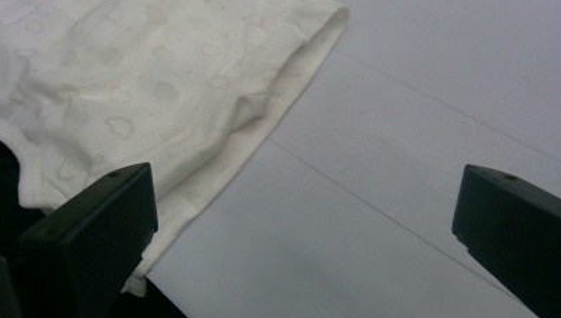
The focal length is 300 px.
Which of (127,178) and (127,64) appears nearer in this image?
(127,178)

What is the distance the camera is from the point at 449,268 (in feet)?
0.534

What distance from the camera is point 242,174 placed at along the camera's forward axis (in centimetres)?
18.9

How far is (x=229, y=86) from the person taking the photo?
0.661 ft

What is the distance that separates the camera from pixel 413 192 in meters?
0.181

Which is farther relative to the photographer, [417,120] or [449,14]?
[449,14]

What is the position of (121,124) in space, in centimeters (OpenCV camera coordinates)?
(-10.7, -2.3, 20.0)

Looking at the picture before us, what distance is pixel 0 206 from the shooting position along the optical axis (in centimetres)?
20.7

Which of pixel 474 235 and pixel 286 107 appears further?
pixel 286 107

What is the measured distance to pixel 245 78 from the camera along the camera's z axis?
204 millimetres

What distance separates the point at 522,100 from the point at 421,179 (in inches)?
3.82

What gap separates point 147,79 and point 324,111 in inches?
5.12

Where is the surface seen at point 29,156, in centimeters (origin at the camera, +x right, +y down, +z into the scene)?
(-16.6, -0.2, 19.6)

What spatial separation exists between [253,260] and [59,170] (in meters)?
0.135

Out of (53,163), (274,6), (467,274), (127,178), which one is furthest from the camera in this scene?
(274,6)

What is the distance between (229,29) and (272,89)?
7.0 cm

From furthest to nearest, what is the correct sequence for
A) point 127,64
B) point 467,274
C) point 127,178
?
point 127,64 > point 467,274 > point 127,178

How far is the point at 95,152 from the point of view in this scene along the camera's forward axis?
0.627ft

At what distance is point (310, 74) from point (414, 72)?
0.246 ft

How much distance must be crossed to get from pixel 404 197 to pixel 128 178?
0.501 feet

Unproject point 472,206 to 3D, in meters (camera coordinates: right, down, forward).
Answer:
(0.054, 0.013, 0.085)

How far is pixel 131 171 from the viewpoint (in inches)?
3.27

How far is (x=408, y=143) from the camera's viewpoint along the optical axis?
0.195 meters
